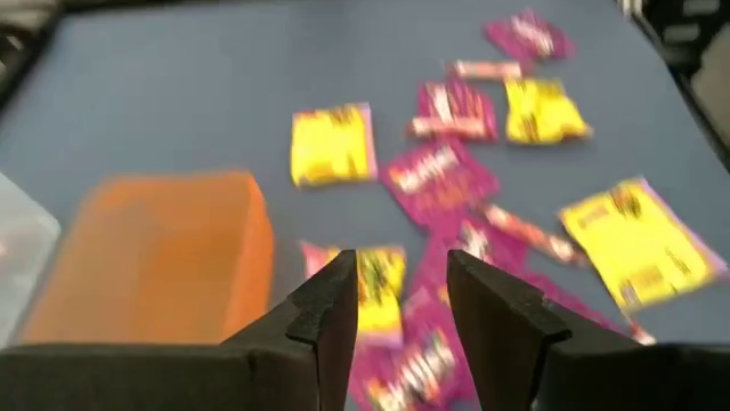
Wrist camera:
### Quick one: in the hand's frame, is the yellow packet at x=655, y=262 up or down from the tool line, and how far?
You'd move 6.8 cm down.

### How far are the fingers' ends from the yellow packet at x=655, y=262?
It measures 24.5 cm.

